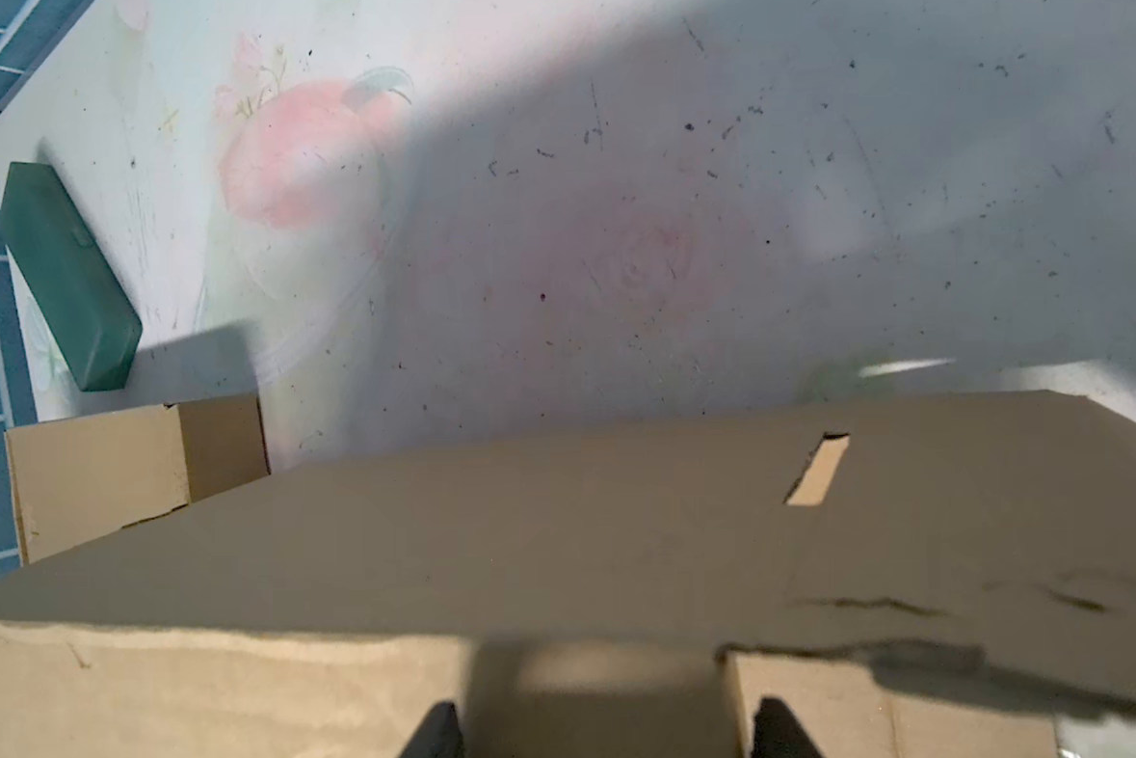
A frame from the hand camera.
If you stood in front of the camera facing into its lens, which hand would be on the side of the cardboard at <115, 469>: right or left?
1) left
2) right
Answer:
2) right
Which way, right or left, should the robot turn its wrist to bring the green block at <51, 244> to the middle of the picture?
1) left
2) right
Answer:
1) left
